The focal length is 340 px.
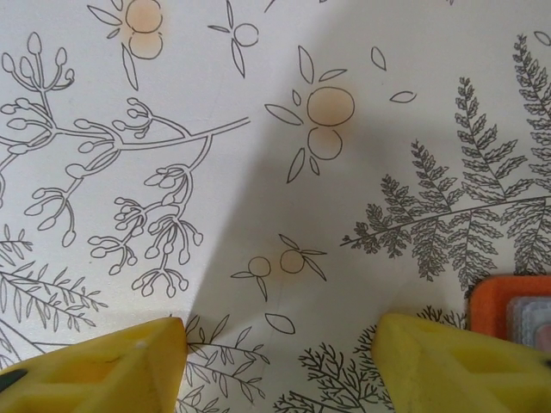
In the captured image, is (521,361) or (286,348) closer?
(521,361)

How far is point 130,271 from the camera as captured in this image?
0.095m

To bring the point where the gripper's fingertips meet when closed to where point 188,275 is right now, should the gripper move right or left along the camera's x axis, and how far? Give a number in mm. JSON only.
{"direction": "left", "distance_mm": 27}

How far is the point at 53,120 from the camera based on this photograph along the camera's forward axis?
9.5cm

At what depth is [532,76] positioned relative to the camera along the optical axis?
88mm

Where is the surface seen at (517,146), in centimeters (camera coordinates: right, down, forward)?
(6.4, -1.6, 8.9)

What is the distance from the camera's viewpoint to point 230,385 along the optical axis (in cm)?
9.5

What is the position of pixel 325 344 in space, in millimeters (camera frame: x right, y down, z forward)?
(13, 38, 93)

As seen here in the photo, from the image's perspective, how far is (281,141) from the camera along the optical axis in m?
0.092

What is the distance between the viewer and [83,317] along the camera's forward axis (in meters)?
0.096

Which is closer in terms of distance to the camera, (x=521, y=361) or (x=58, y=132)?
(x=521, y=361)

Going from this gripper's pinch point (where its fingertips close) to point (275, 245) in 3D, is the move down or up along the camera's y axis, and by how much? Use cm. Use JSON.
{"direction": "up", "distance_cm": 2.4}

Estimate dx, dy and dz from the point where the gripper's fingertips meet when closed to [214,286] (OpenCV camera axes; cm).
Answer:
(-2.0, -1.2, 0.0)

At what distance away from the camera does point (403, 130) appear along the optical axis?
0.090m

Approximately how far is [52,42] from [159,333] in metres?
0.086

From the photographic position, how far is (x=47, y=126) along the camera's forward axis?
0.095 m

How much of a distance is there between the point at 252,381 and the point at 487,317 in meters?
0.066

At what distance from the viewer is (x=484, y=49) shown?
88 mm

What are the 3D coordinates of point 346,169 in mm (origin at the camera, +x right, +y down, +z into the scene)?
(18, -10, 91)

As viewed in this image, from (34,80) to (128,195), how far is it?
0.141ft

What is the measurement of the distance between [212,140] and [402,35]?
0.193ft

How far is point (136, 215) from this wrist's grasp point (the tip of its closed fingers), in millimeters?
53

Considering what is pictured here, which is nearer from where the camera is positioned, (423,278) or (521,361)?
(521,361)

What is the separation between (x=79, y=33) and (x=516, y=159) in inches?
4.95

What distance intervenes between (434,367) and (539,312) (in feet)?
0.123
